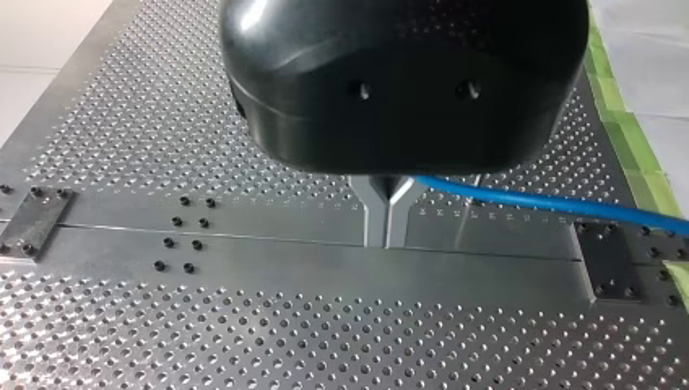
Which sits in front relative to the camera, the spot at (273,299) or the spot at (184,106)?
the spot at (273,299)
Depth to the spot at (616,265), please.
52.7 cm
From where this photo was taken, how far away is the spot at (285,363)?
45.2 cm
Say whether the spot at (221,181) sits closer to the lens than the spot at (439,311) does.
no
